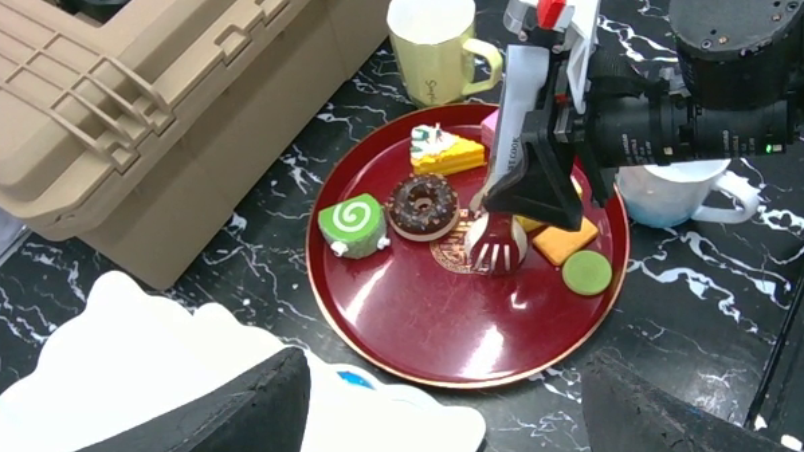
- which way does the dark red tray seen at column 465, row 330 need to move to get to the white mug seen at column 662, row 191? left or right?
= right
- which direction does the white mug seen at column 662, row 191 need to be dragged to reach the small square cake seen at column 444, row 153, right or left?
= left
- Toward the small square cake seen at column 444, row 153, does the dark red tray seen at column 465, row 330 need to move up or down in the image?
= up
